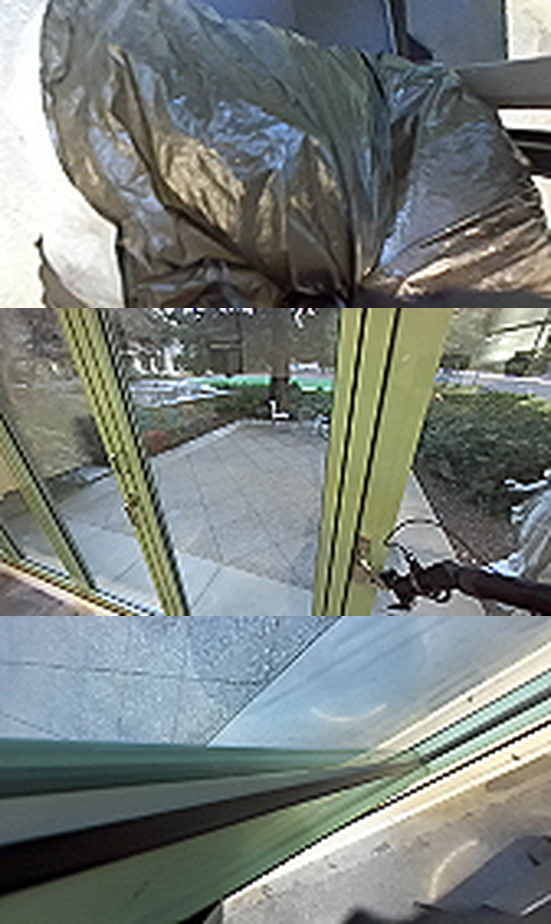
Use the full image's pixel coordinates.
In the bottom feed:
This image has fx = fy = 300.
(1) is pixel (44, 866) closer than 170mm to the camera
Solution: yes
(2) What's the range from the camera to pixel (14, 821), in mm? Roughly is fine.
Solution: 110mm
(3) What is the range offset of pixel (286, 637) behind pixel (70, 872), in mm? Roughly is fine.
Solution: 877mm
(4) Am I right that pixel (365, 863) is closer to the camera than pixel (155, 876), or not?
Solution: no
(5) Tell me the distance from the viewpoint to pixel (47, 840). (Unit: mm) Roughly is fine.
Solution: 110mm
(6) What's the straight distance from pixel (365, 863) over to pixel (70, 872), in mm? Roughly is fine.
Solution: 1141mm
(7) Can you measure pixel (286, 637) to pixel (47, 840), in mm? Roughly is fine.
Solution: 1007mm
